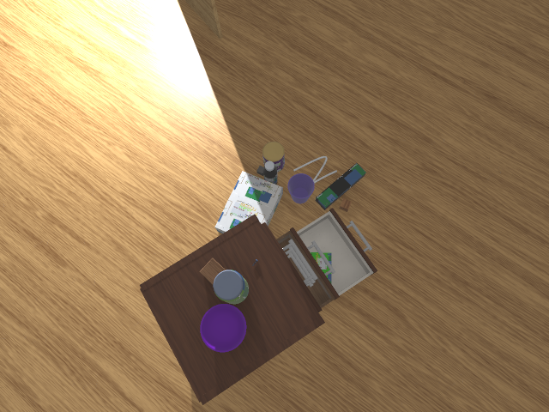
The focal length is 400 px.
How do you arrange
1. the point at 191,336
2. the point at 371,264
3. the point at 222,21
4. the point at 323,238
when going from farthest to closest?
1. the point at 222,21
2. the point at 323,238
3. the point at 371,264
4. the point at 191,336

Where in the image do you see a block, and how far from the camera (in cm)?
[211,270], 88.0 cm

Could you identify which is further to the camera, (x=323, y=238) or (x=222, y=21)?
(x=222, y=21)

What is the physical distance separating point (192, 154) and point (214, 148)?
80mm

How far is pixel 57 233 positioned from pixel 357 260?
103.3 cm

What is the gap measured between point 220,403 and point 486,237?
101.6 cm

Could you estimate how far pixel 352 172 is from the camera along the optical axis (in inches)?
54.88

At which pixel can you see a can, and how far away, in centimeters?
[274, 154], 134.1 centimeters

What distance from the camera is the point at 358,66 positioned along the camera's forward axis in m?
1.556

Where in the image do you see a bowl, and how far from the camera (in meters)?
(223,328), 0.881 meters

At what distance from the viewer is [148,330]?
4.259 feet

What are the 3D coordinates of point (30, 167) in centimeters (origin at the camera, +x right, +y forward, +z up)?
(-89.3, 147.3, 14.0)

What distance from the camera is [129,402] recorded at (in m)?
1.238

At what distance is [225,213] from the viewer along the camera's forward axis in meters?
1.335

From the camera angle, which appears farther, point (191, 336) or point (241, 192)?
point (241, 192)

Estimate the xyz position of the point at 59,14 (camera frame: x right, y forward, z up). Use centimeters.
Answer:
(-89.0, 166.8, 79.4)

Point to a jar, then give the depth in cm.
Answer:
(231, 287), 79.6 cm

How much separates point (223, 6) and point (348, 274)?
1.187m

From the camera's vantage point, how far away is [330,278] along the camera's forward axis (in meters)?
1.294

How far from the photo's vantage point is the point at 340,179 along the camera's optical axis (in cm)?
138.7

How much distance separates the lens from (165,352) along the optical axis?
127.7cm
